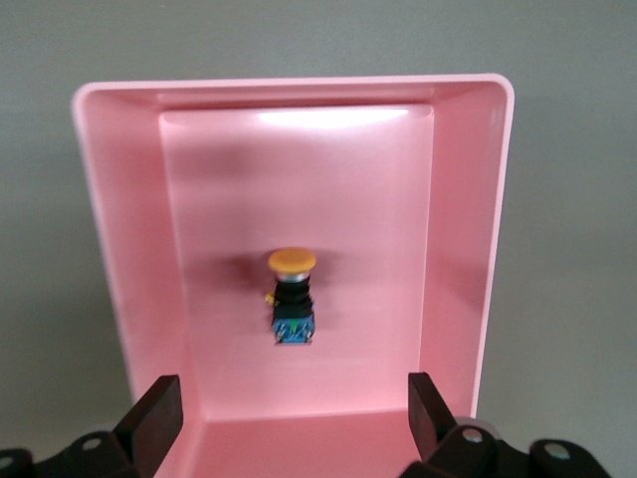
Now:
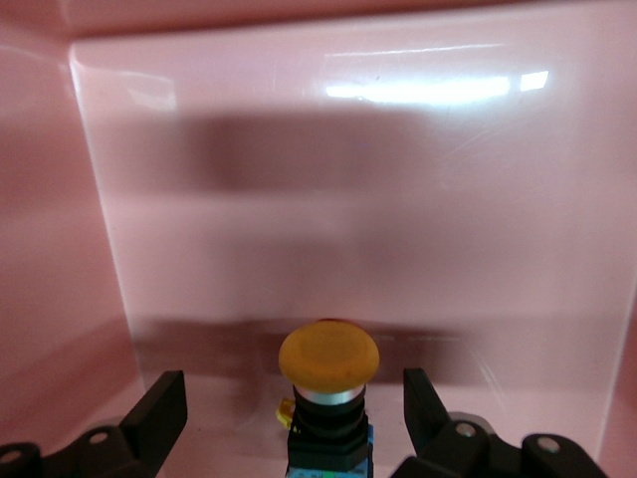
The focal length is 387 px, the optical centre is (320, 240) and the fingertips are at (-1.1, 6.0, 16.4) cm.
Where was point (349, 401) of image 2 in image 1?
[303, 280]
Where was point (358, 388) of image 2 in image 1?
[307, 273]
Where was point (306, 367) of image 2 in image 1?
[281, 267]
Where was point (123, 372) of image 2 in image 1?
[177, 287]
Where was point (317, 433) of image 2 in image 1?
[287, 300]
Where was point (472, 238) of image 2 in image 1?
[354, 205]
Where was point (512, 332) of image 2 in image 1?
[376, 252]
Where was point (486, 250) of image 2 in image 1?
[361, 211]
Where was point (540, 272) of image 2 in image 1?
[386, 221]
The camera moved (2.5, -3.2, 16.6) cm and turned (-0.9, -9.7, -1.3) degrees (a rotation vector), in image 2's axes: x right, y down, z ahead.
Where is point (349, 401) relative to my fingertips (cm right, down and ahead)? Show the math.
Match in image 1: (303, 280)
Lens distortion: small
Corrected for the turn = (303, 280) rotated by (0.9, 9.7, 1.3) degrees = (368, 274)
Parallax in y = 274 − 401 = -127 px
Pixels from centre = 274 − 240 = 34 px
Depth = (focal length × move down − pixels from centre × move ahead) / parallax = (387 × (-3.2) − 34 × 16.6) / (-127) = (-1238.4 − 564.4) / (-127) = -1802.8 / (-127) = 14.2 cm
Right of the camera = (x − centre x) × depth / focal length = (349 − 320) × 14.2 / 387 = 1.1 cm
Down from the camera = (y − centre y) × depth / focal length = (401 − 240) × 14.2 / 387 = 5.9 cm
From the fingertips = (right, down, depth) − fingertips = (1.1, 5.9, 14.2) − (-1.1, 6.0, 16.4) = (2.2, -0.1, -2.2) cm
Between the fingers? maybe
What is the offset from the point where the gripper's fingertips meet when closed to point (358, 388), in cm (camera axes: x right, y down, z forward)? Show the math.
Match in image 1: (307, 273)
Lens distortion: small
Corrected for the turn = (307, 273) rotated by (0.9, 9.7, 1.3) degrees = (372, 268)
Parallax in y = 268 − 388 = -120 px
Pixels from centre = 268 − 240 = 28 px
Depth = (focal length × move down − pixels from centre × move ahead) / parallax = (387 × (-3.2) − 28 × 16.6) / (-120) = (-1238.4 − 464.8) / (-120) = -1703.2 / (-120) = 14.2 cm
Right of the camera = (x − centre x) × depth / focal length = (358 − 320) × 14.2 / 387 = 1.4 cm
Down from the camera = (y − centre y) × depth / focal length = (388 − 240) × 14.2 / 387 = 5.4 cm
From the fingertips = (right, down, depth) − fingertips = (1.4, 5.4, 14.2) − (-1.1, 6.0, 16.4) = (2.5, -0.6, -2.2) cm
Between the fingers? maybe
